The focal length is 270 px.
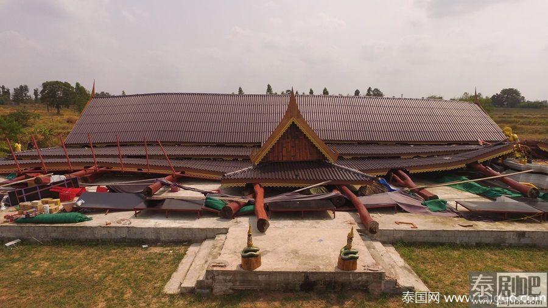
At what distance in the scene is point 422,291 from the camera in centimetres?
812

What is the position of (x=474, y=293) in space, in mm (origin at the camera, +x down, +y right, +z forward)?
(4119, 5940, 8133)

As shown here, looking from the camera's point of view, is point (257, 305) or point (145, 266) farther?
point (145, 266)

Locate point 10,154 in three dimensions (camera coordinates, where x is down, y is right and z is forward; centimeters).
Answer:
(7, -1956, 2041)

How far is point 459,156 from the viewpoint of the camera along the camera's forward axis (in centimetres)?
1836

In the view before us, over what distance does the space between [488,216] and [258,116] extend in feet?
55.3

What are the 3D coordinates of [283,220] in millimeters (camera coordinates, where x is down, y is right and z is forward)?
(2796, 399, 11625)

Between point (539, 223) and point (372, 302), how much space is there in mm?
9326

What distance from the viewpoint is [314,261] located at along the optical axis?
27.5 feet

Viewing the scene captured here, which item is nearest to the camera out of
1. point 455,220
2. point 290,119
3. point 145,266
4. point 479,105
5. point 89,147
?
point 145,266

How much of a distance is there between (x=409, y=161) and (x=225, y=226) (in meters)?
13.5

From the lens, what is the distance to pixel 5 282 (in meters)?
8.66

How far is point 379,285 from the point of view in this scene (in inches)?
312

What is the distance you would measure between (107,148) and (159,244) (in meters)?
13.8

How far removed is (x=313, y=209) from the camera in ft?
38.3

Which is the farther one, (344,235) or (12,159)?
(12,159)

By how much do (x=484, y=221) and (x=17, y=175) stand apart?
1004 inches

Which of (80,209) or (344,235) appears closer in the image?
(344,235)

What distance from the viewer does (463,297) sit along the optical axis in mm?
7961

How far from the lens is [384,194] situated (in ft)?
43.6

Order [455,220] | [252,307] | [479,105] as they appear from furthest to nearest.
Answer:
[479,105], [455,220], [252,307]

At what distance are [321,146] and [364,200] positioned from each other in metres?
3.74

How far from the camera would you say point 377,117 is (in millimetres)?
24016
